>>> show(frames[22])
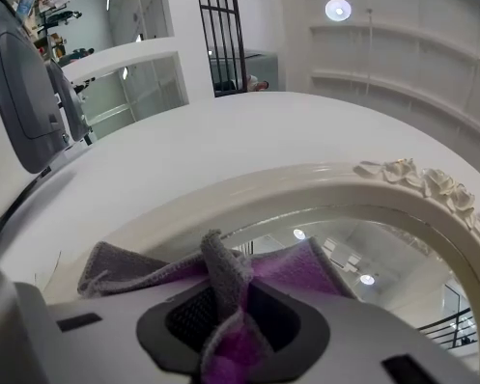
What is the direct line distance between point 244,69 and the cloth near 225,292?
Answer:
The distance is about 335.3 centimeters.
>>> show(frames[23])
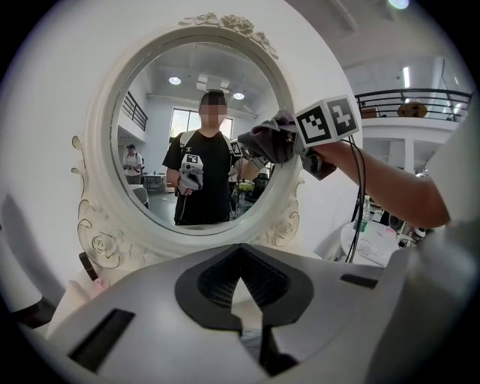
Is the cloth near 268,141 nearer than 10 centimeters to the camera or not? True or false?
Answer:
false
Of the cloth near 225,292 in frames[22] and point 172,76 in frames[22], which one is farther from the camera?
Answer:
Point 172,76 in frames[22] is deeper.
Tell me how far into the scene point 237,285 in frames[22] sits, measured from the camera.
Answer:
Maybe 7.2 centimeters.
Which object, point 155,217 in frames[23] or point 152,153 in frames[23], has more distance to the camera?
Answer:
My answer is point 152,153 in frames[23].
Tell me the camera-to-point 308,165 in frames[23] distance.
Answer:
Roughly 23.6 centimeters from the viewpoint.
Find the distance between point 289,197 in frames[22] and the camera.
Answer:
The depth is 14.2 centimeters.
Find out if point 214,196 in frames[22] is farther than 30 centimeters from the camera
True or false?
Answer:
false
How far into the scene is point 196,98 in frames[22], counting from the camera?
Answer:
Roughly 196.4 centimeters from the viewpoint.
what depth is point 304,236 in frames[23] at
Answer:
Its depth is about 41.8 centimeters.
